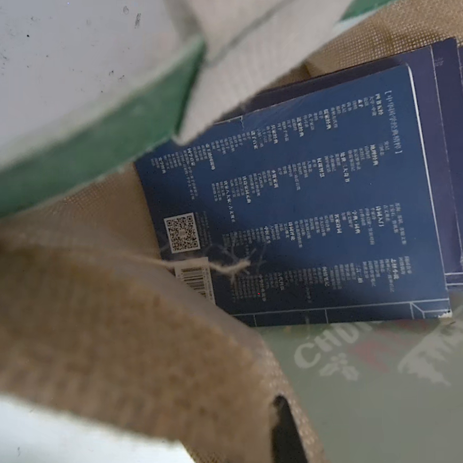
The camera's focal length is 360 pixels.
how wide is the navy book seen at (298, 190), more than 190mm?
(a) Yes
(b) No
b

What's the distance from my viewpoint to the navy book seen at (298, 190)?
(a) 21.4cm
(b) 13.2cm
a

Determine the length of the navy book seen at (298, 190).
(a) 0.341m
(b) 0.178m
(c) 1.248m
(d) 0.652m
b

